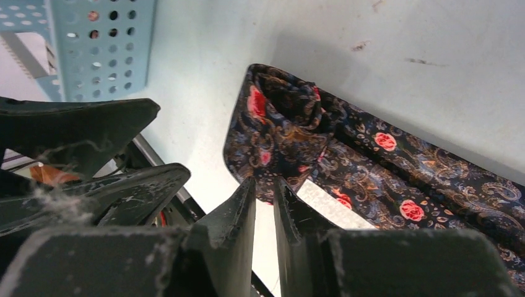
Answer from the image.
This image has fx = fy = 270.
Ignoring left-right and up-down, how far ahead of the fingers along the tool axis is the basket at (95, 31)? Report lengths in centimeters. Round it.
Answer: Approximately 12 cm
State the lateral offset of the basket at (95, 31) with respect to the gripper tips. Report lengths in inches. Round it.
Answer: 5 in to the left
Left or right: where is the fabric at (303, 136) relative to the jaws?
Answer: Right
